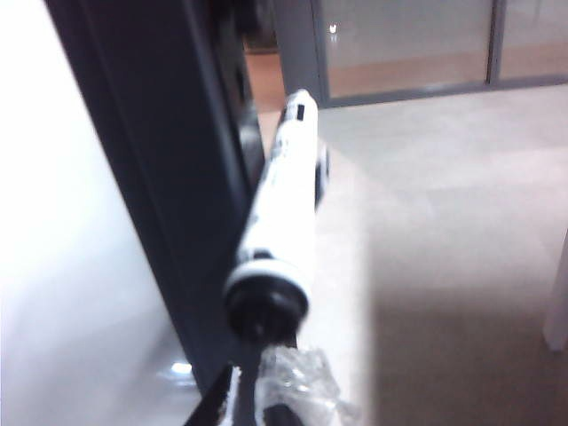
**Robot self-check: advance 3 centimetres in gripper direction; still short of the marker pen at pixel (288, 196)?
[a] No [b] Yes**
[a]

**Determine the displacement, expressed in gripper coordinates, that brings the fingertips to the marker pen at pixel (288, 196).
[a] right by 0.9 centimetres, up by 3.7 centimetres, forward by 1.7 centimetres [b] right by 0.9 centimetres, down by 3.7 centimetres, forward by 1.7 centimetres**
[a]

